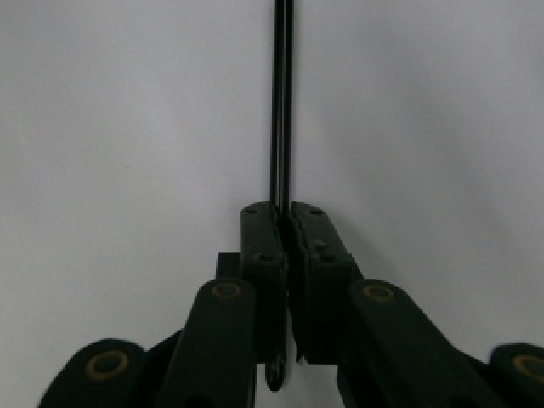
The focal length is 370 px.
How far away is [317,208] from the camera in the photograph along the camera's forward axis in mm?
107

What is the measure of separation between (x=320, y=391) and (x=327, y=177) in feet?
0.189

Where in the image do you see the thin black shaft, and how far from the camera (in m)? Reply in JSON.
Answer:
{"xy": [279, 102], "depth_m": 0.110}

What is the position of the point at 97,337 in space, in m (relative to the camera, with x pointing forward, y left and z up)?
(0.107, 0.053, -0.040)

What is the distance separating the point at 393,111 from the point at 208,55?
58 mm

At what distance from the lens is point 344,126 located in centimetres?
11.1

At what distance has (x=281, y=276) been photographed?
7.6cm

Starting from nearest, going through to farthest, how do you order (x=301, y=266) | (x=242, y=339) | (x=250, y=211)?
(x=242, y=339), (x=301, y=266), (x=250, y=211)

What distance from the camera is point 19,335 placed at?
0.349 ft

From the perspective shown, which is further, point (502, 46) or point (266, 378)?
point (502, 46)

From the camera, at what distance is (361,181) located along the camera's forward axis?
4.34 inches

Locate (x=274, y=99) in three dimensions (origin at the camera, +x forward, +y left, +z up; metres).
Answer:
(0.110, -0.001, 0.031)

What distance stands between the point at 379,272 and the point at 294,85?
0.197 ft

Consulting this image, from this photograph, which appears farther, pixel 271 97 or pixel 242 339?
pixel 271 97

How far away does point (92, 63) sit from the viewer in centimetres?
10.9

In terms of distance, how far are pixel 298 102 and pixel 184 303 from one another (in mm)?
69

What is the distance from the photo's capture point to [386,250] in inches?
4.32

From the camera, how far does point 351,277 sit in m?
0.075
